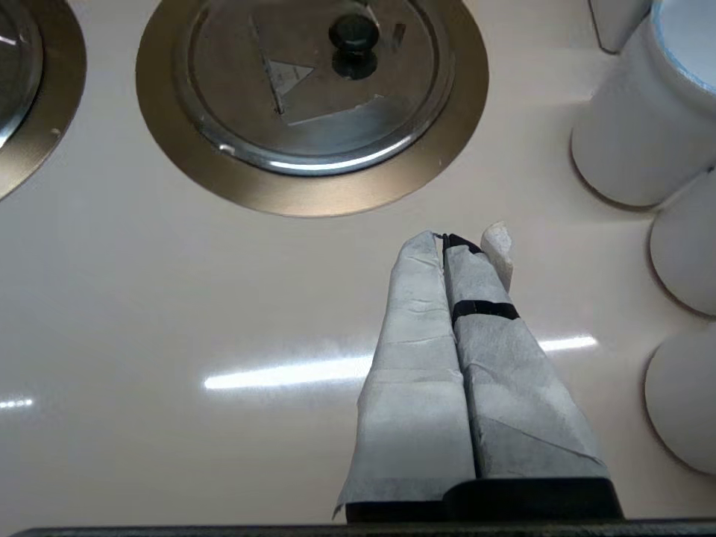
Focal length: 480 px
point [636, 201] depth from viewpoint: 35.7 cm
how much farther point [29, 202] is than point [670, 57]: 13.5 cm
camera depth of point [74, 312]: 35.6 cm
point [85, 225]-point [67, 476] closer to camera: point [67, 476]
